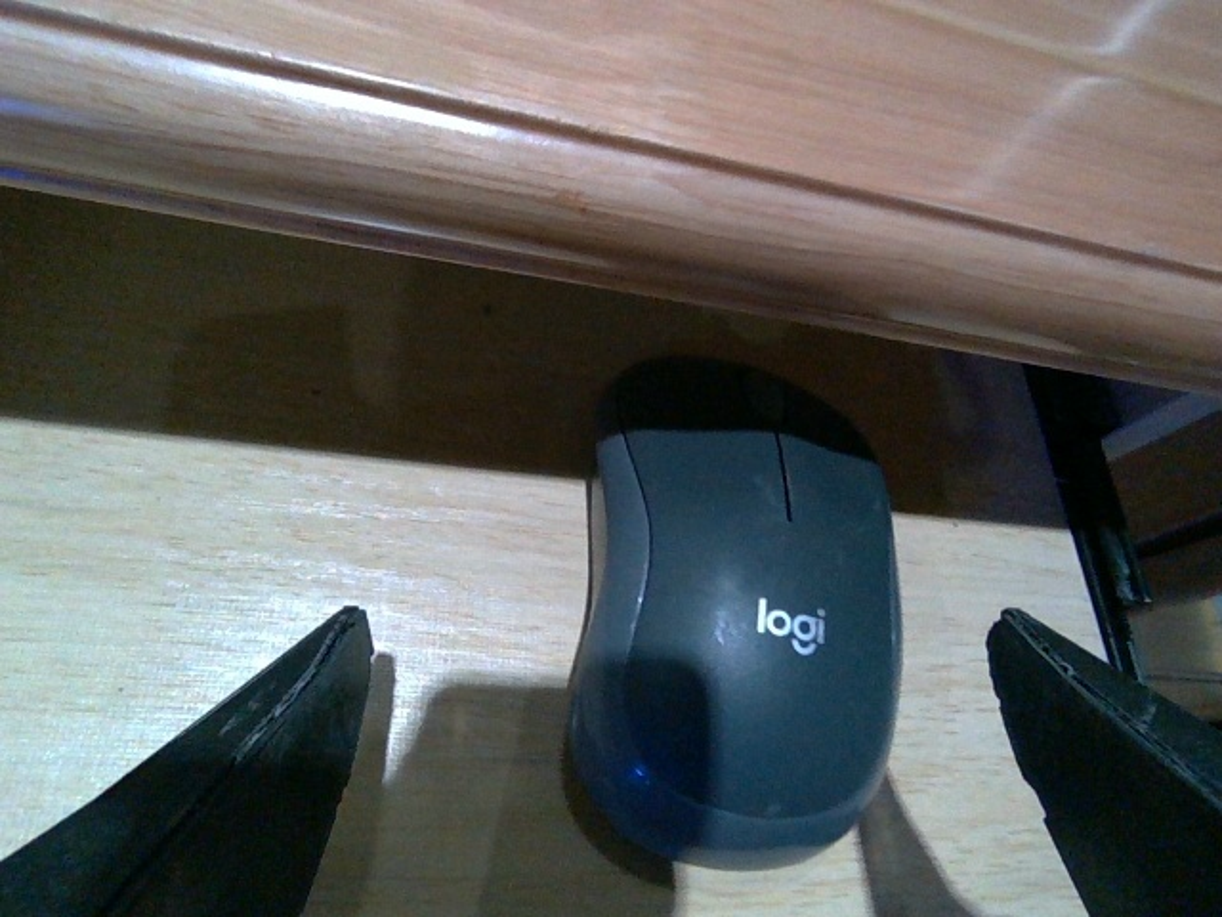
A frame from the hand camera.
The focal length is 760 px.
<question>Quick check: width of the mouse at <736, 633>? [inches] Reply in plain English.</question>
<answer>For the mouse at <736, 633>, the width is 2.1 inches.</answer>
